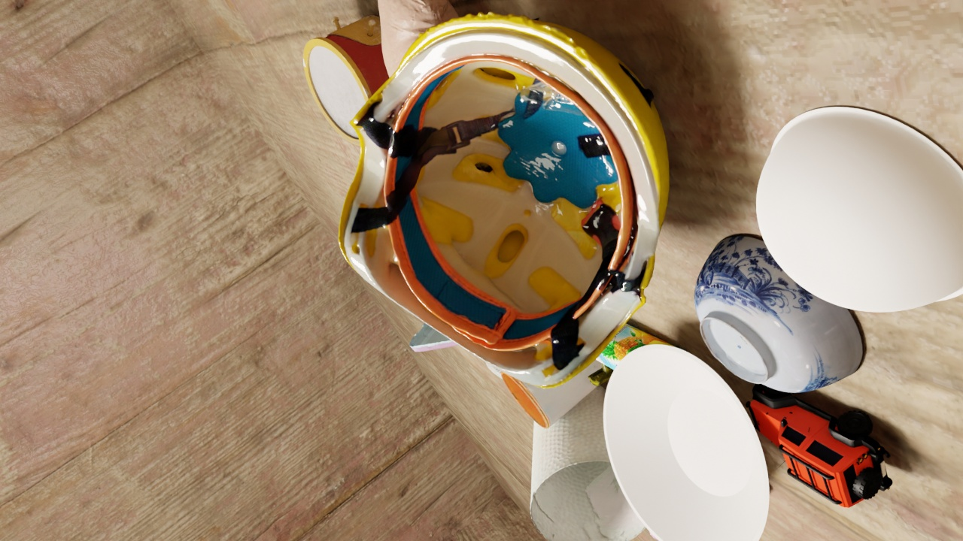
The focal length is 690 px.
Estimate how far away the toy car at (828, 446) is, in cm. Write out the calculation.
Edge pixels: (753, 397), (892, 484)
Real span ≈ 11.0 cm
Apparent span = √((892 - 753)² + (484 - 397)²) = 164 px
Distance = focal length × real span / apparent span = 690 × 11.0 / 164 = 46.3 cm
